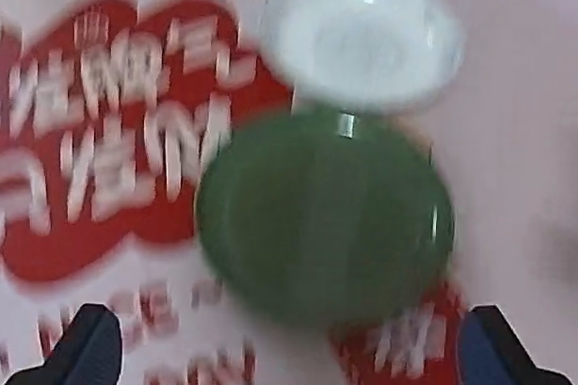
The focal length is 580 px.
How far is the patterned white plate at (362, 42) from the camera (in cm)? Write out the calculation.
Physical span ≈ 18.0 cm
Opposite edges: (258, 19), (463, 54)
Span in pixels = √((463 - 258)² + (54 - 19)²) = 208 px
Depth = focal length × physical span / span in pixels = 580 × 18.0 / 208 = 50.2 cm
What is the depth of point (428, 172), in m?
0.407
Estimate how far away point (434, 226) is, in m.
0.386
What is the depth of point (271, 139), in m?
0.420
